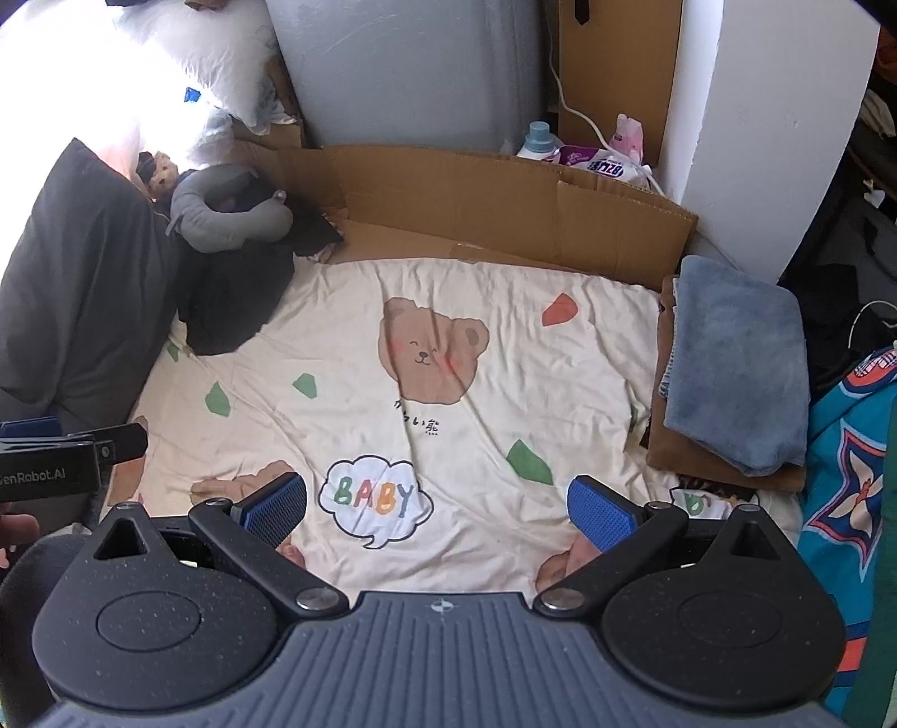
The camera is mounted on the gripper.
Measured against the brown cloth near 671,451, the printed bear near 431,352 falls to the left in the image.
the depth move for the blue-grey towel near 739,380 to reach the printed bear, relative to the camera, is farther
To get to the spot where the blue-grey towel near 739,380 is, the brown cloth near 671,451 should go, by the camera's axes, 4 inches right, 4 inches up and 2 inches back.
